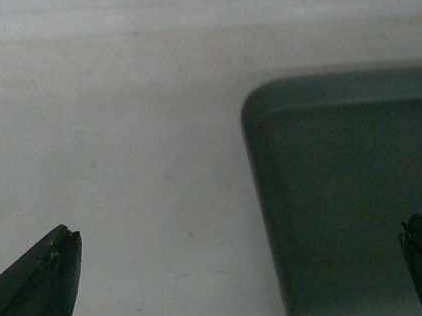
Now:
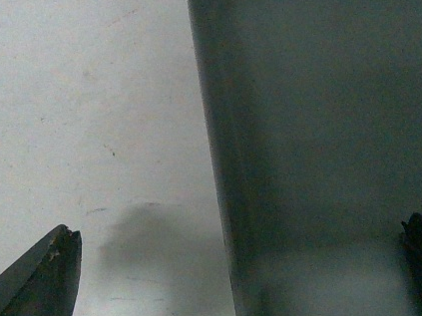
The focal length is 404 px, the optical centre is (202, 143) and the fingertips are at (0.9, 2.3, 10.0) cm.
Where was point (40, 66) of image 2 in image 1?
[131, 168]
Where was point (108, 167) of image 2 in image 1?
[188, 245]
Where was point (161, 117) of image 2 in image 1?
[223, 209]
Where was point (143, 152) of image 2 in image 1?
[212, 235]
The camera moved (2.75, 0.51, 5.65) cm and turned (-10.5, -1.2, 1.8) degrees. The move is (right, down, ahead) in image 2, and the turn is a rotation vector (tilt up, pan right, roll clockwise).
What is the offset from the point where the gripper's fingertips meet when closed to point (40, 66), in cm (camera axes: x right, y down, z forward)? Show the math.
Same point in image 1: (131, 168)
Lens distortion: small
Without the rotation = (131, 168) rotated by (10.5, 1.2, -1.8) degrees = (139, 96)
Shift in x = 139 - 40 = 99 px
Pixels from centre = 139 - 202 = -63 px
Depth = (focal length * move right - pixels from centre * move ahead) / shift = (404 * 2.75 - (-63) * 5.65) / 99 = (1111 - (-355.95)) / 99 = 1466.95 / 99 = 14.8 cm
Right of the camera = (x - centre x) * depth / focal length = (40 - 202) * 14.8 / 404 = -5.9 cm
Down from the camera = (y - centre y) * depth / focal length = (66 - 143) * 14.8 / 404 = -2.8 cm
From the fingertips = (right, down, depth) - fingertips = (-5.9, -2.8, 14.8) - (0.9, 2.3, 10.0) = (-6.8, -5.1, 4.8) cm
Is that point where the fingertips would close? no
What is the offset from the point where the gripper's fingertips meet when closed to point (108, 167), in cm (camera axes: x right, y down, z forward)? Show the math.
Same point in image 1: (188, 245)
Lens distortion: small
Without the rotation = (188, 245) rotated by (10.5, 1.2, -1.8) degrees = (199, 169)
Shift in x = 199 - 108 = 91 px
Pixels from centre = 199 - 202 = -3 px
Depth = (focal length * move right - pixels from centre * move ahead) / shift = (404 * 2.75 - (-3) * 5.65) / 91 = (1111 - (-16.95)) / 91 = 1127.95 / 91 = 12.4 cm
Right of the camera = (x - centre x) * depth / focal length = (108 - 202) * 12.4 / 404 = -2.9 cm
Down from the camera = (y - centre y) * depth / focal length = (167 - 143) * 12.4 / 404 = 0.7 cm
From the fingertips = (right, down, depth) - fingertips = (-2.9, 0.7, 12.4) - (0.9, 2.3, 10.0) = (-3.8, -1.6, 2.4) cm
Is that point where the fingertips would close? no
